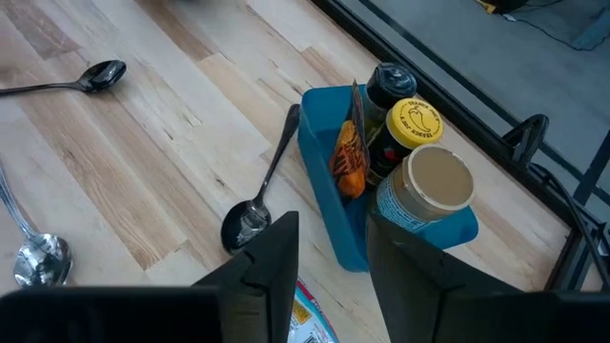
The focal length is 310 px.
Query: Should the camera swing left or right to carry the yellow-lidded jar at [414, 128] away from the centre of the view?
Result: Left.
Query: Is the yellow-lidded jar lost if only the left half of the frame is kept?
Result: Yes.
